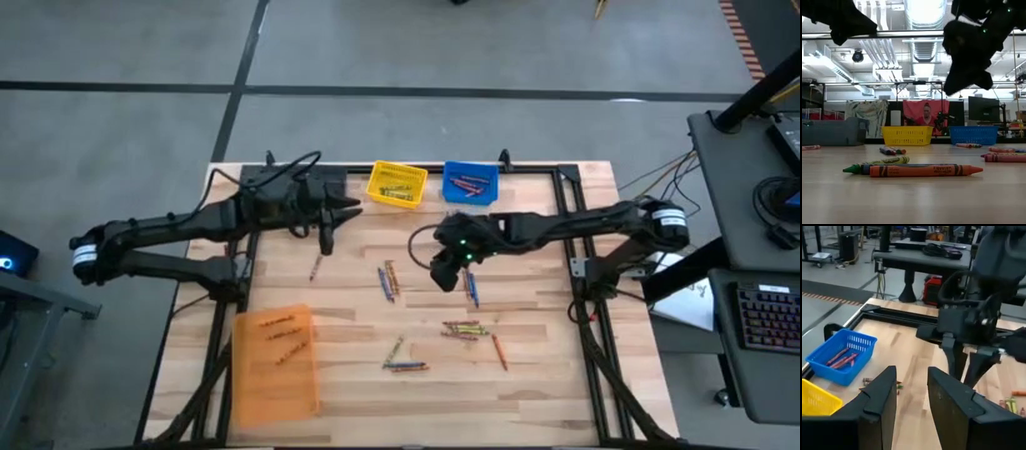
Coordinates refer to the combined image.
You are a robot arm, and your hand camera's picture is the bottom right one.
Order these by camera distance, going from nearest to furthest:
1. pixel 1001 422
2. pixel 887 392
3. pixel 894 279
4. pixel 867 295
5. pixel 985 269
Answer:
pixel 1001 422 → pixel 887 392 → pixel 985 269 → pixel 867 295 → pixel 894 279

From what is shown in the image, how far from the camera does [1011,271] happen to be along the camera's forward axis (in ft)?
0.822

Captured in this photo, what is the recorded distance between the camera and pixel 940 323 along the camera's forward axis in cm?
28.9

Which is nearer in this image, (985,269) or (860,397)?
(860,397)

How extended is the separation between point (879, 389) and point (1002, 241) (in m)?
0.250

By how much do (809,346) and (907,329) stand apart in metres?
1.525

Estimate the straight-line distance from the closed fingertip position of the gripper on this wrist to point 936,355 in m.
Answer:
0.485

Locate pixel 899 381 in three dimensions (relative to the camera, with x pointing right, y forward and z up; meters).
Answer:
(-0.037, 0.488, -0.105)

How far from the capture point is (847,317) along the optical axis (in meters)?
2.382

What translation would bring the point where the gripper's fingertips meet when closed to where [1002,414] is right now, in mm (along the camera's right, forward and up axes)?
(27, -48, -3)

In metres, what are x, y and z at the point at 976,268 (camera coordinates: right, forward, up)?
(0.078, 0.264, 0.088)

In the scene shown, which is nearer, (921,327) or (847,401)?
(921,327)

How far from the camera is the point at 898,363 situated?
0.542 meters

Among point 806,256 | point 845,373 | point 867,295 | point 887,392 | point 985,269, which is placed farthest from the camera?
point 806,256

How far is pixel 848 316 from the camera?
95.05 inches

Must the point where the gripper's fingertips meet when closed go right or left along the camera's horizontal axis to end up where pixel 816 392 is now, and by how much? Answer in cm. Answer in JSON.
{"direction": "left", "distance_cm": 18.8}

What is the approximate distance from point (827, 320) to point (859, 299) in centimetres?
70.2

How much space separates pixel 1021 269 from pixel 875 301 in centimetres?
64.9

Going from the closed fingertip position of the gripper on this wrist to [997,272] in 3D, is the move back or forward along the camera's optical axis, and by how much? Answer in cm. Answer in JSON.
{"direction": "forward", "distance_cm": 14.3}

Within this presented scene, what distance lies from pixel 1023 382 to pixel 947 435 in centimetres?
53.3

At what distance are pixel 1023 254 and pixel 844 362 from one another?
43.2 cm

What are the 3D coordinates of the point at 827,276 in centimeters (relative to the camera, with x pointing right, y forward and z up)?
(-156.0, 351.1, 112.0)

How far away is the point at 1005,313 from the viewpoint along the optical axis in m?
2.858

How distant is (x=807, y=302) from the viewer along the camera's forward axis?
8.561 ft

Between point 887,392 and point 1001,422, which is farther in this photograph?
point 887,392

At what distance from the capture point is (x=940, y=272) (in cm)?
93.5

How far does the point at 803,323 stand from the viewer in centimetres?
218.4
